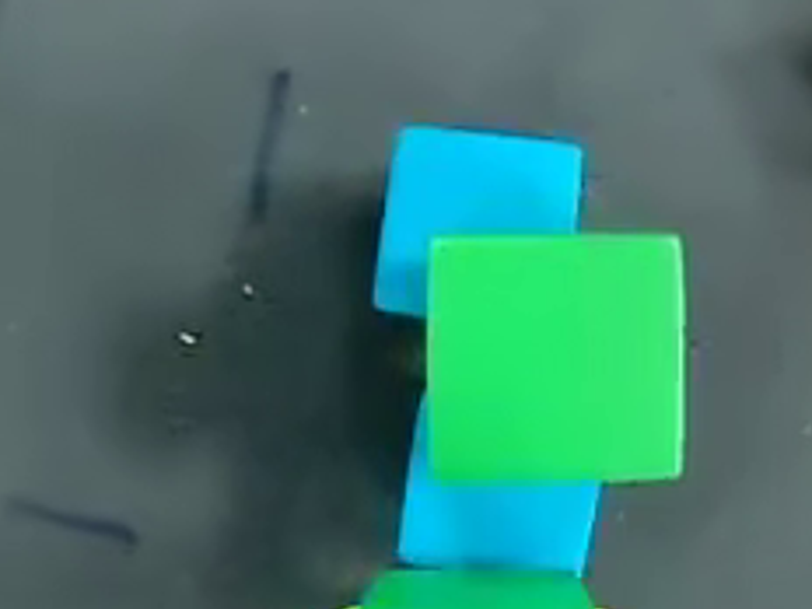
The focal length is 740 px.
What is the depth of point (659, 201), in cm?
14.3
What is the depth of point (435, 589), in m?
0.102
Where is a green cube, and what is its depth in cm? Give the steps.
Location: (554, 334)
Edges: (428, 358), (684, 358)
Size in pixels = 684 - 428 = 256 px
Actual size: about 3.0 cm
Distance from the camera = focal length * actual size / size in pixels = 740 * 3.0 / 256 = 8.7 cm
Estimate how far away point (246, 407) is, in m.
0.144
